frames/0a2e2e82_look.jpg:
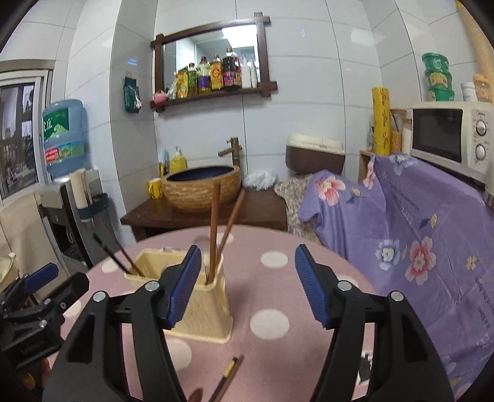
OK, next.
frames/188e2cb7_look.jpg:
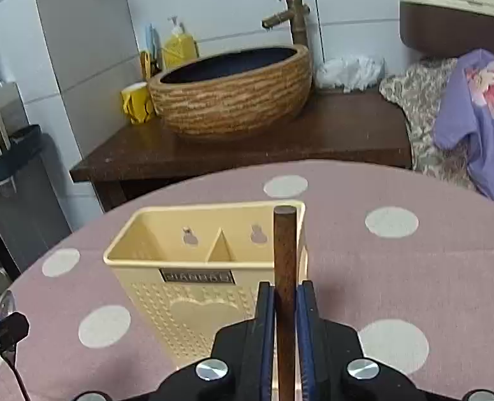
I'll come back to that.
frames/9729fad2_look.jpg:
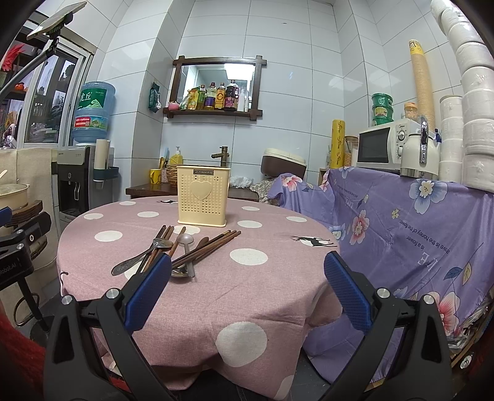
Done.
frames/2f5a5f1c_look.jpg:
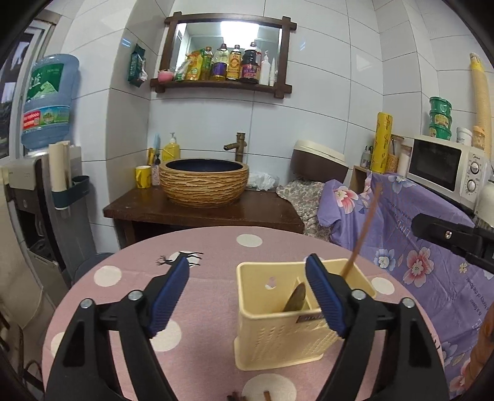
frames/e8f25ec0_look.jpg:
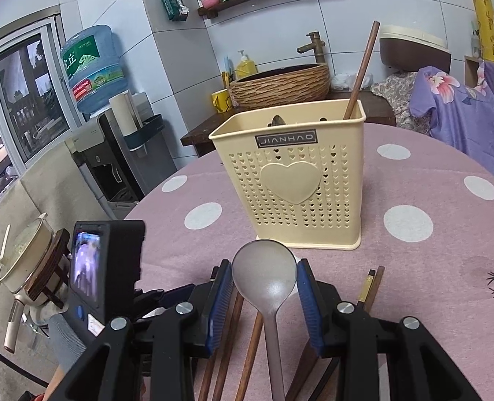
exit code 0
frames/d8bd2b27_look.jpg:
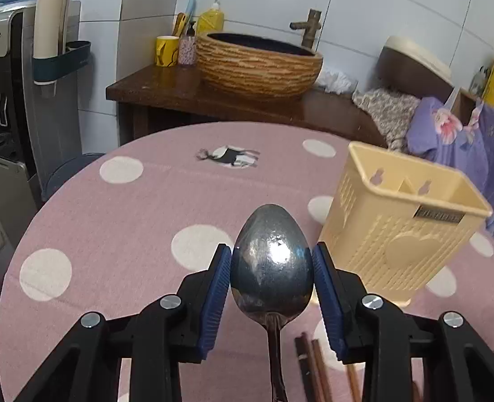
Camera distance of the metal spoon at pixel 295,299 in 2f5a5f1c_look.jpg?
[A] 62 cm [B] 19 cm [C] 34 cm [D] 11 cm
[B]
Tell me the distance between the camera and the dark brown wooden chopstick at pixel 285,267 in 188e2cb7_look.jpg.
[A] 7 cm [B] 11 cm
[B]
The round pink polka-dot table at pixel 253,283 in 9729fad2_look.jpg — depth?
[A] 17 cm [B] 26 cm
[B]
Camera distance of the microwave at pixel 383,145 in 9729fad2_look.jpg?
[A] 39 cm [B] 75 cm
[B]
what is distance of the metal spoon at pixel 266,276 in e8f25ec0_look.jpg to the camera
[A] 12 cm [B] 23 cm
[A]
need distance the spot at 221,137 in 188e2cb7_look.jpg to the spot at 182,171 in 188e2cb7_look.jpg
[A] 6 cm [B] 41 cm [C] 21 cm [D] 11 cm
[D]
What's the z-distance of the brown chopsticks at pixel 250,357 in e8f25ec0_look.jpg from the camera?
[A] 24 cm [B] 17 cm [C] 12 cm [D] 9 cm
[B]
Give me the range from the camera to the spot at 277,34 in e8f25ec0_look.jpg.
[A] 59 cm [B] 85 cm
[B]
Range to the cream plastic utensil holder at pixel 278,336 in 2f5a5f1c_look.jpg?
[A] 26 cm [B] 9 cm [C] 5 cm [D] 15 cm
[D]
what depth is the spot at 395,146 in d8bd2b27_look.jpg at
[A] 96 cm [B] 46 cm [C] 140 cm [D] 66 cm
[D]
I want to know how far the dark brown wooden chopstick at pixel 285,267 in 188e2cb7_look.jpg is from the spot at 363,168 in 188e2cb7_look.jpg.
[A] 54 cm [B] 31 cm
[A]
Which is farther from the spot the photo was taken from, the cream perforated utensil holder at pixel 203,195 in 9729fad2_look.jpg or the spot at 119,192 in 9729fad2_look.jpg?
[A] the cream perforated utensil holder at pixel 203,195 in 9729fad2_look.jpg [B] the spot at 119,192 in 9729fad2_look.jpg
[B]
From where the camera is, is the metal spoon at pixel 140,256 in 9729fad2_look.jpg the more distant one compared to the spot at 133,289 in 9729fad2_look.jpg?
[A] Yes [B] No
[A]
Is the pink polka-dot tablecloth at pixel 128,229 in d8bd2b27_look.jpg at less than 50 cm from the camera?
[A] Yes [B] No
[A]
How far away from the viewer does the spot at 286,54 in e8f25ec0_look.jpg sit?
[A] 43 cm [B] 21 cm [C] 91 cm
[C]
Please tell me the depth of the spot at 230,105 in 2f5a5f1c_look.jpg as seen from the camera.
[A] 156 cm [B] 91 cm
[B]
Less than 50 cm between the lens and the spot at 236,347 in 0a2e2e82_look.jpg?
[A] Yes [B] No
[A]
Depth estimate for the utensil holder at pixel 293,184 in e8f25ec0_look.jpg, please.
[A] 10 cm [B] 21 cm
[B]
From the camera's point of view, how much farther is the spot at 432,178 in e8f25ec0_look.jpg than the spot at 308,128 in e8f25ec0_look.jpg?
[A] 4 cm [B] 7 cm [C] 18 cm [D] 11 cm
[D]
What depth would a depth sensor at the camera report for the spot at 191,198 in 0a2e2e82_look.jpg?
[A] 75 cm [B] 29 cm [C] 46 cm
[A]
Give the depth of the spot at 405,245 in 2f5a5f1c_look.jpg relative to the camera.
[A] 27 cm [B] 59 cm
[B]
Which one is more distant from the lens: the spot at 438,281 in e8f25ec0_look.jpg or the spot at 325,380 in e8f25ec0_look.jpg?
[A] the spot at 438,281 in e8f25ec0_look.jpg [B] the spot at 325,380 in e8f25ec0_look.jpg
[A]
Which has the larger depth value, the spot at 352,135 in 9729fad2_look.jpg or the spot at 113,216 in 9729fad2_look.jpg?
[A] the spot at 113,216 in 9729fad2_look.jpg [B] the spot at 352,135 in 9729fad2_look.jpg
[B]
